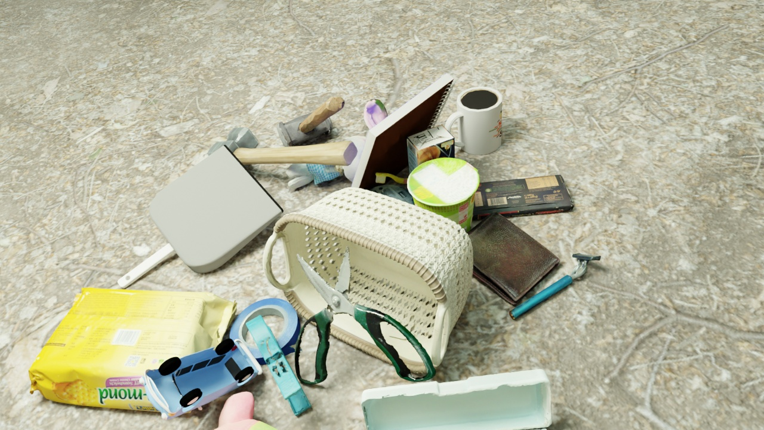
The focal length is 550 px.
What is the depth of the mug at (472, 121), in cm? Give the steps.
Endpoints: (475, 87), (475, 155)
Physical size ≈ 11.5 cm
Size in the image = 155 - 87 = 68 px
Distance = focal length * physical size / size in the image = 550 * 11.5 / 68 = 93.0 cm
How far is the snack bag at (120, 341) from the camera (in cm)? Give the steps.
Endpoints: (31, 392), (235, 303)
Physical size ≈ 29.0 cm
Size in the image = sqrt((235 - 31)^2 + (392 - 303)^2) = 223 px
Distance = focal length * physical size / size in the image = 550 * 29.0 / 223 = 71.5 cm
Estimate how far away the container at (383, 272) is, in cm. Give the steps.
Endpoints: (272, 229), (464, 307)
Physical size ≈ 25.5 cm
Size in the image = sqrt((464 - 272)^2 + (307 - 229)^2) = 207 px
Distance = focal length * physical size / size in the image = 550 * 25.5 / 207 = 67.8 cm
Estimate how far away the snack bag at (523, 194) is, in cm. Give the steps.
Endpoints: (473, 202), (568, 192)
Physical size ≈ 14.6 cm
Size in the image = sqrt((568 - 473)^2 + (202 - 192)^2) = 96 px
Distance = focal length * physical size / size in the image = 550 * 14.6 / 96 = 83.6 cm
